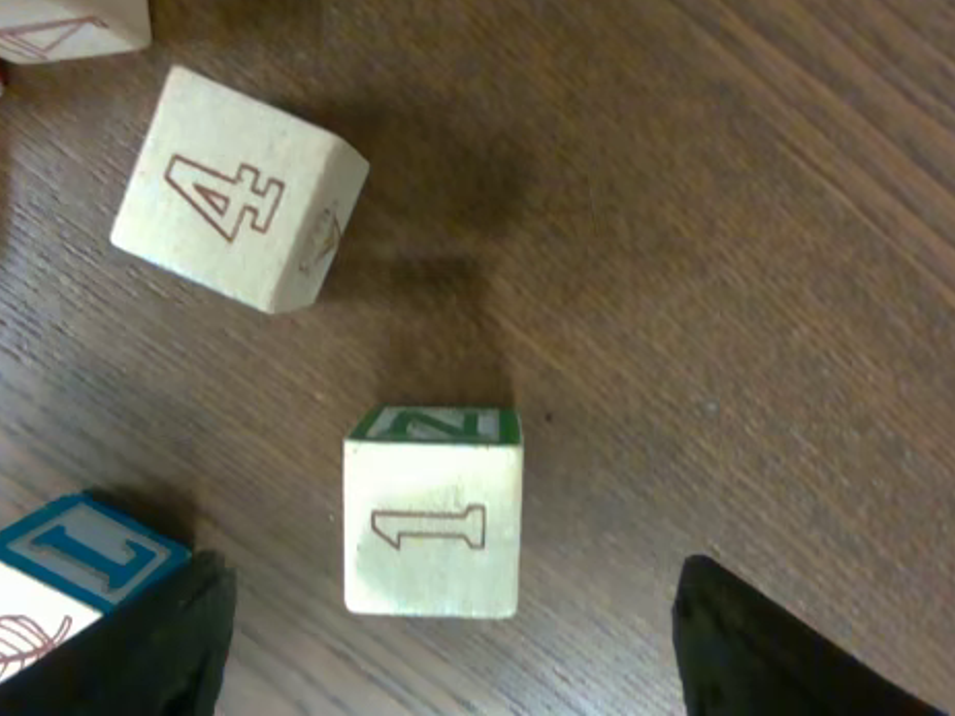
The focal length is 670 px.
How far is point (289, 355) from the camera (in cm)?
13.9
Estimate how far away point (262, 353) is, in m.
0.14
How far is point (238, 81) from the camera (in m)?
0.13
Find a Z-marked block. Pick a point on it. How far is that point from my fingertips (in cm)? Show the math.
Where the fingertips would meet: pixel (448, 588), depth ≈ 9.5 cm
Z-marked block: pixel (436, 459), depth ≈ 10.9 cm
Ahead = object depth − fingertip depth = 10.9 − 9.5 = 1.4 cm
Right of the fingertips ≈ -0.2 cm
Down from the fingertips ≈ -1.6 cm
Total distance = √(ahead² + right² + down²) = √(1.4² + (-0.2)² + (-1.6)²) = 2.1 cm
